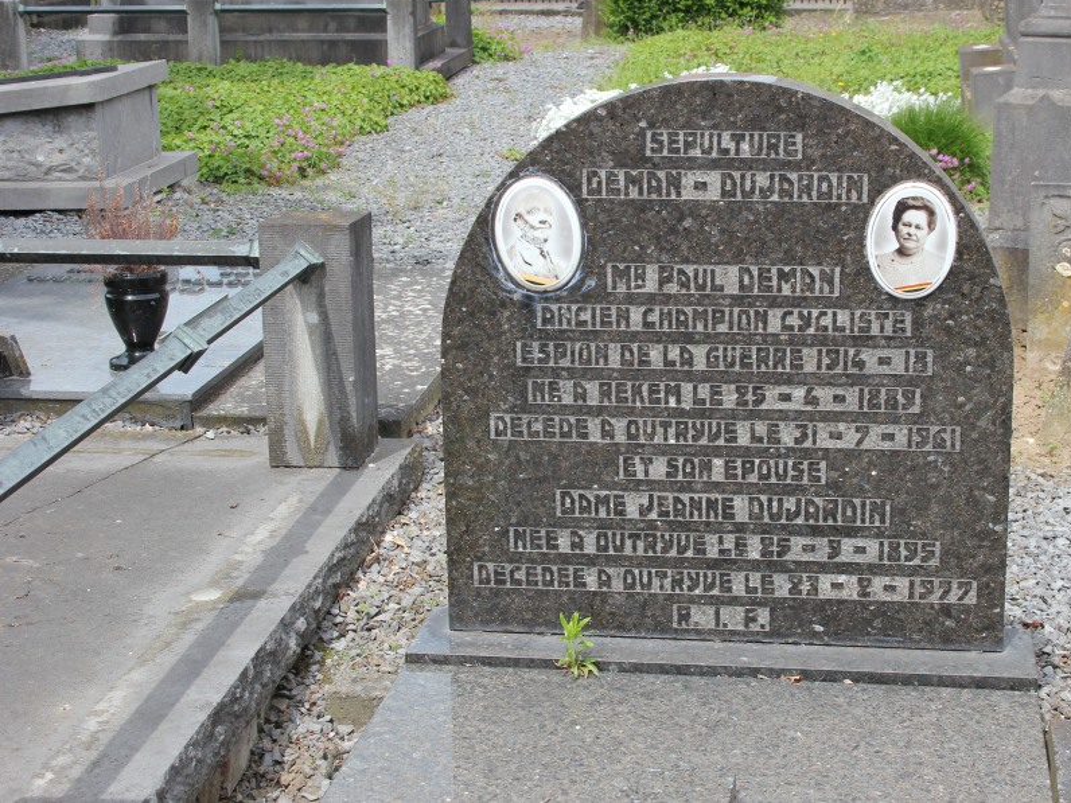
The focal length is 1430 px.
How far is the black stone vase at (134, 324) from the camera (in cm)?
499.2
